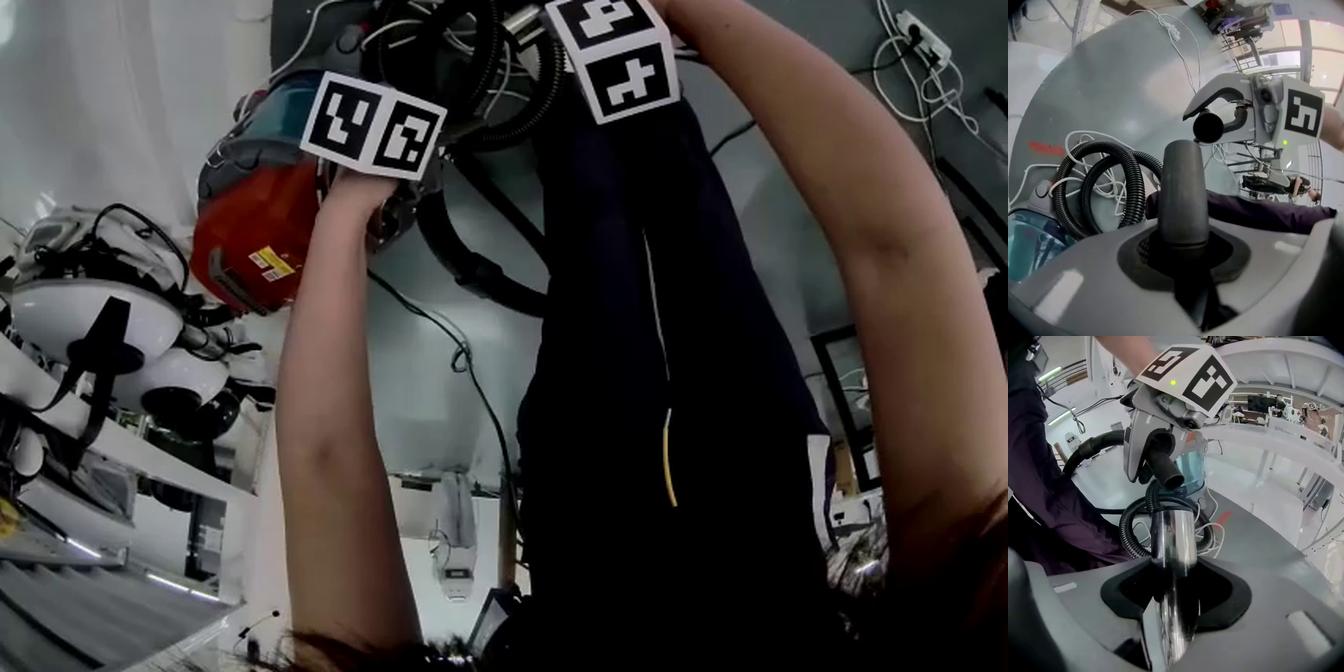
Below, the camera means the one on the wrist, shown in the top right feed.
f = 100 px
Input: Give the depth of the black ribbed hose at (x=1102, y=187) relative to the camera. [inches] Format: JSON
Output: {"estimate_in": 12.8}
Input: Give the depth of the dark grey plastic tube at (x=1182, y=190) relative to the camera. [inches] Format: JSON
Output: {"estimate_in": 3.2}
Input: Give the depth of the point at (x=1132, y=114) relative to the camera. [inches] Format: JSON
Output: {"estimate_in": 15.2}
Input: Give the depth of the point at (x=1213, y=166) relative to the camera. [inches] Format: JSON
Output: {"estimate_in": 37.7}
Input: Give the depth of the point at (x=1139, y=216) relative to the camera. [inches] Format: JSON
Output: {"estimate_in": 6.3}
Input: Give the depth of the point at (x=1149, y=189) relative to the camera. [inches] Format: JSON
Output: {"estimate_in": 17.8}
